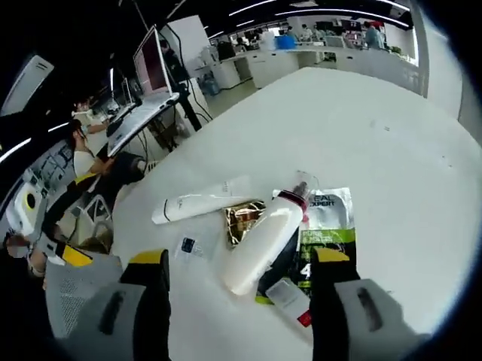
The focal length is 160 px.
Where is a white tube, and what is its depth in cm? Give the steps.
Location: (233, 192)
Endpoints: (198, 192), (205, 213)
Size in the image = √((205 − 198)² + (213 − 192)²) = 22 px
Actual size ≈ 3.5 cm
Distance from the camera = focal length × actual size / size in the image = 160 × 3.5 / 22 = 25.5 cm
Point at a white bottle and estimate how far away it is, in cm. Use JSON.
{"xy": [251, 259], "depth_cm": 14.4}
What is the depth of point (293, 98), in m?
0.436
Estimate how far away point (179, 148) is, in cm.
42.7
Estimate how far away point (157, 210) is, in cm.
24.6
